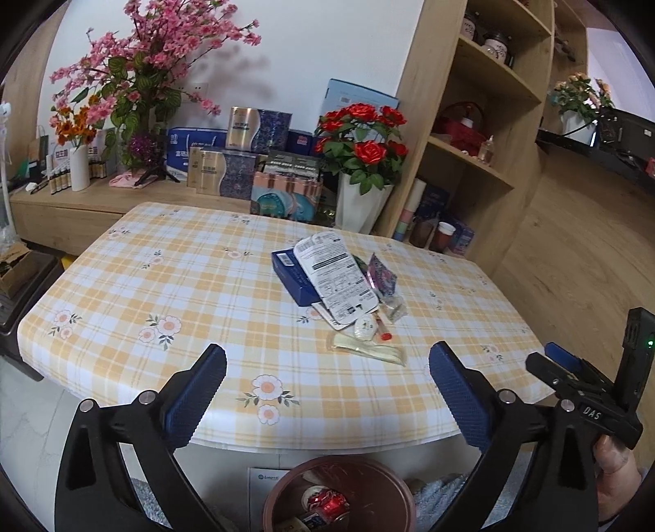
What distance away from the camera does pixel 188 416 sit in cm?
6.8

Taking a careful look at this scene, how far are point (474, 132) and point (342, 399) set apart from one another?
3.302 ft

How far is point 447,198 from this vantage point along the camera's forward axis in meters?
1.00

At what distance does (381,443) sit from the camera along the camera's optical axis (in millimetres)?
267

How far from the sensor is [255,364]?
31.2 cm

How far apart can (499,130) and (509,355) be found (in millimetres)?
865

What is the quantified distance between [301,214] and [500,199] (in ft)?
2.42

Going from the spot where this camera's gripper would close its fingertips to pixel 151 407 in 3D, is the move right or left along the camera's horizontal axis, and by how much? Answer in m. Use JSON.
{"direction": "left", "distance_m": 0.055}

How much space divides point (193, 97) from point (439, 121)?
95.9 cm

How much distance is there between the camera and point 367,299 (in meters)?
0.45

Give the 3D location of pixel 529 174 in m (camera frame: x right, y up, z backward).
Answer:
(0.748, 0.359, -0.648)

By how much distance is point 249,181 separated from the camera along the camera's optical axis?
80.0 centimetres

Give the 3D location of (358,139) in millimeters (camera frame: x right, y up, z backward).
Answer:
(83, 335, -572)

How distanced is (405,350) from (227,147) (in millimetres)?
828

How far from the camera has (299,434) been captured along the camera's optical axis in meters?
0.25

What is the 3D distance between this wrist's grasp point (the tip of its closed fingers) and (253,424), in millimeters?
200

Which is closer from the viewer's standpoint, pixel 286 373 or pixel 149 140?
pixel 286 373

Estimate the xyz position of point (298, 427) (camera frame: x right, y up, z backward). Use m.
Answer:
(-0.032, -0.185, -0.257)

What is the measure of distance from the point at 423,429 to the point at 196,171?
3.206ft

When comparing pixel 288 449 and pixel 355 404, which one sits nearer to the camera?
pixel 288 449

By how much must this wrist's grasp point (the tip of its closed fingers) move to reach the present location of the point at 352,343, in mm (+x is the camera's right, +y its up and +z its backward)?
(42, -76, -248)

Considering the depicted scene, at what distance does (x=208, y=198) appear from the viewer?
791 mm

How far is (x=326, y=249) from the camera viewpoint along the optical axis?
0.45 m

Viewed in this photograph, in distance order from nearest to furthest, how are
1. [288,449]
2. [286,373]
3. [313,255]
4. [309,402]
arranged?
[288,449] → [309,402] → [286,373] → [313,255]

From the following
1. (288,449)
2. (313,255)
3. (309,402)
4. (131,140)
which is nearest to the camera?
(288,449)

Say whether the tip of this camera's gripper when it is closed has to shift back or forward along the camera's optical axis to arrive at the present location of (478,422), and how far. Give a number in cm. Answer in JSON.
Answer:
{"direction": "back", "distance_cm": 7.0}

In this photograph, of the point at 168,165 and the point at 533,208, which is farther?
the point at 168,165
